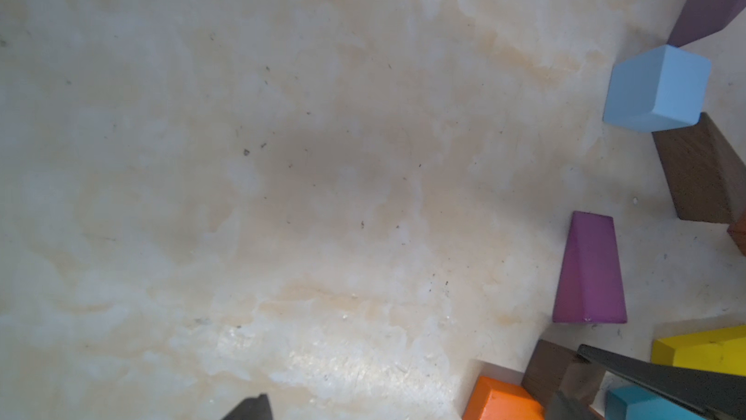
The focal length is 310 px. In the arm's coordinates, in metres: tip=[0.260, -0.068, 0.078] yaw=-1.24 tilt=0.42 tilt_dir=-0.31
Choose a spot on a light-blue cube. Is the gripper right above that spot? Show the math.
Light-blue cube: pixel (659, 82)
Where the gripper would land: (366, 318)
Error right in the picture ≈ 0.139 m
Error up in the picture ≈ 0.109 m
Picture right, in the arm's axes = (cos(yaw), sin(yaw)) = (cos(-1.24), sin(-1.24)) = (0.325, -0.946)
Picture up, in the arm's axes = (-sin(yaw), cos(yaw)) = (0.946, 0.325)
Move = error right × picture right + error up × picture up = 0.139 × (0.325, -0.946) + 0.109 × (0.946, 0.325) = (0.148, -0.096) m
Target = tip + move = (0.260, -0.068) + (0.148, -0.096) = (0.408, -0.164) m
Distance to move = √(0.148² + (-0.096)²) = 0.176 m
Lined up (within 0.02 m)? 0.176 ≥ 0.02, so no
